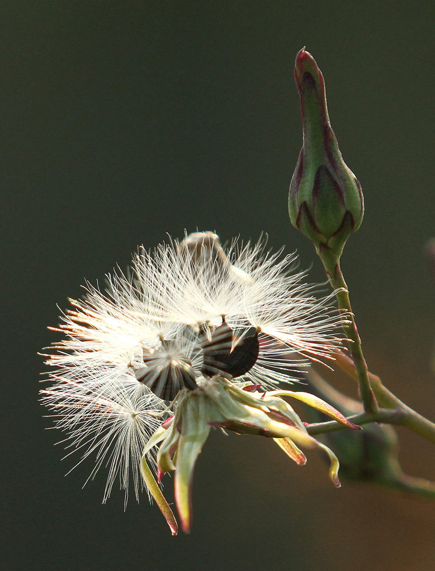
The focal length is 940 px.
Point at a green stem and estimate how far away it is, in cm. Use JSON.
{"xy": [350, 327], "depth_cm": 5.7}
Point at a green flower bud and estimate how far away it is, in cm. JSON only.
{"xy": [321, 170], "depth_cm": 5.8}
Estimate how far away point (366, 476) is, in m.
0.072
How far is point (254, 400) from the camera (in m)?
0.055
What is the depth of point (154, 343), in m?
0.057
